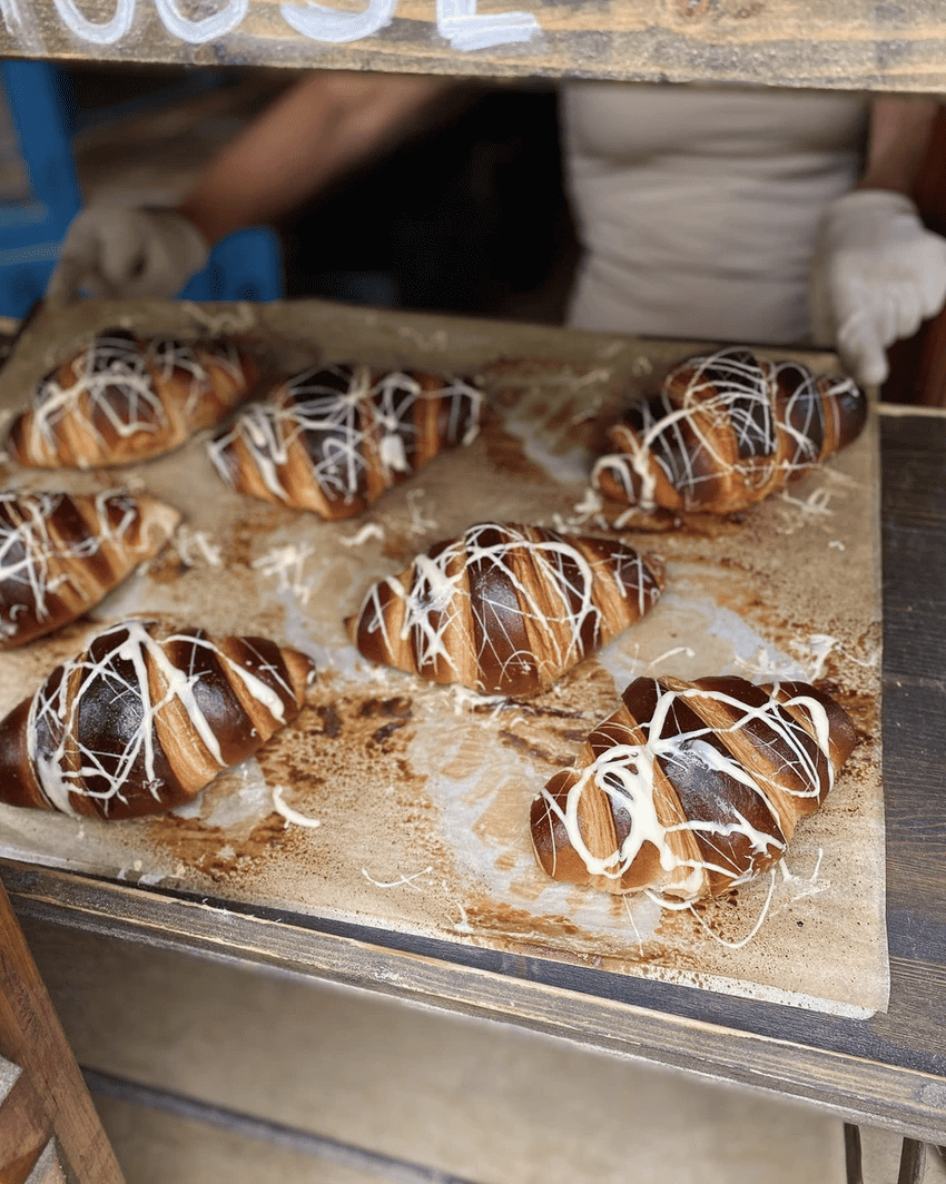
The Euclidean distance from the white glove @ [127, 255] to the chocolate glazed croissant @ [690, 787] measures 59.1 cm.
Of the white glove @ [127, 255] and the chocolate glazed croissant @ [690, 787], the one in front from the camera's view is the chocolate glazed croissant.
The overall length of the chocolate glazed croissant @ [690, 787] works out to 17.0 cm.
